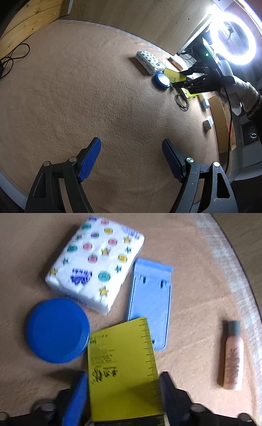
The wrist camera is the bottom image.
camera distance difference the peach bottle located at [232, 361] vs the patterned tissue pack located at [94, 262] (cm):
2.8
the yellow ruler-edged card located at [122, 358] distance from the peach bottle located at [232, 361] (cm):
11.2
depth at the light blue stand located at [151, 303] (cm):
14.3
the yellow ruler-edged card located at [122, 358] z distance from camera (cm):
11.6
the blue round lid located at [58, 330] depth (from camera) (cm):
11.4
point [121, 250] depth from viewpoint (cm):
12.1
